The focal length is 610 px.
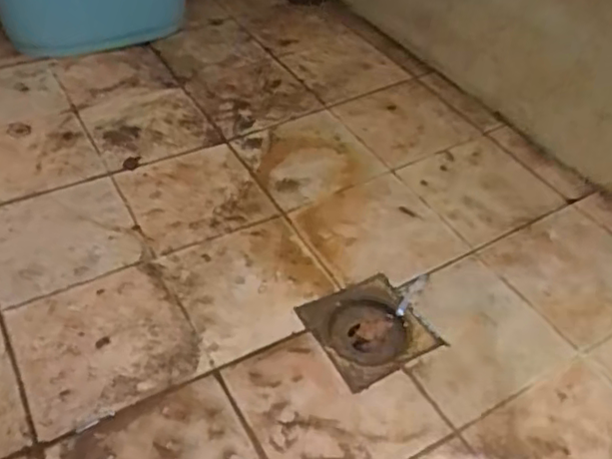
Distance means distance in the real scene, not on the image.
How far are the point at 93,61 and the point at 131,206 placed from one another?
29.6 cm

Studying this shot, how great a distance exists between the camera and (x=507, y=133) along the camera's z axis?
2.579 feet

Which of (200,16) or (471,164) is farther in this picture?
(200,16)

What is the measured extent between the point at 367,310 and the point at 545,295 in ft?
0.573

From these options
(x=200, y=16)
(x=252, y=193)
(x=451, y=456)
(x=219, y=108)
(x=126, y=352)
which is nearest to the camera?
(x=451, y=456)

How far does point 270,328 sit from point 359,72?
0.454 metres

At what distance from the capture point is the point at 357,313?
23.57 inches

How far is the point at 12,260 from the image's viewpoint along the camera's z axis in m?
0.604

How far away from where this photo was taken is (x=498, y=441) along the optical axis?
500 millimetres

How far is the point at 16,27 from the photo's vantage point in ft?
3.605

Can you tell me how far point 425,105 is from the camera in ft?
2.667

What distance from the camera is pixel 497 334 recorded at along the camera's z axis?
1.869ft

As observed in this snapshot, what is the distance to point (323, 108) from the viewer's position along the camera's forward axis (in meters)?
0.803

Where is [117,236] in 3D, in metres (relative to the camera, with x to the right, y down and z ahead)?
(-0.197, 0.008, 0.639)

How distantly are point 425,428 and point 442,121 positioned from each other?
0.435 m

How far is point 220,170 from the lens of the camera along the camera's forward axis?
71.9cm

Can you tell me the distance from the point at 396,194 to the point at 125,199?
0.307 m

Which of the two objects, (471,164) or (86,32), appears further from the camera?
(86,32)

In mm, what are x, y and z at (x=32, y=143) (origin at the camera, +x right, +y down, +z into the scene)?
(-330, -104, 740)

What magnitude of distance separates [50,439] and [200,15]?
2.388ft

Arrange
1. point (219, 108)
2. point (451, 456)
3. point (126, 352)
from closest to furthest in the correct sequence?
point (451, 456)
point (126, 352)
point (219, 108)

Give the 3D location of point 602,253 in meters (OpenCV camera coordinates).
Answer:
(0.316, 0.026, 0.655)

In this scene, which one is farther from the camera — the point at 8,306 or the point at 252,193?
the point at 252,193
